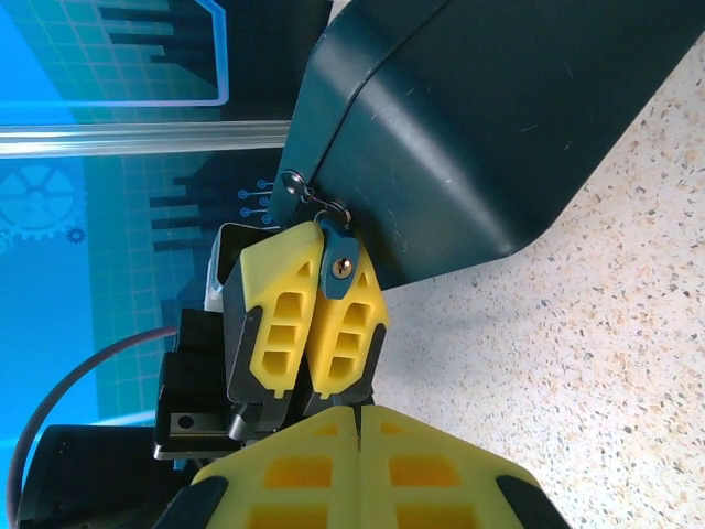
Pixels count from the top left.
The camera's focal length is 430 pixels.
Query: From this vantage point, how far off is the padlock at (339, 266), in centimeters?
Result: Approximately 15.8 centimeters
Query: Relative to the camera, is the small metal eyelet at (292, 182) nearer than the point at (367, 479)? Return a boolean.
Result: False
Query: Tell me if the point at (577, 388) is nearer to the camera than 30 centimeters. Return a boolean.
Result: True
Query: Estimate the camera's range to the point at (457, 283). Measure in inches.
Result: Approximately 13.3 inches
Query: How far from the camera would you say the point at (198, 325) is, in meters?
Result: Approximately 0.206 meters
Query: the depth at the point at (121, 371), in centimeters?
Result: Approximately 72.5 centimeters
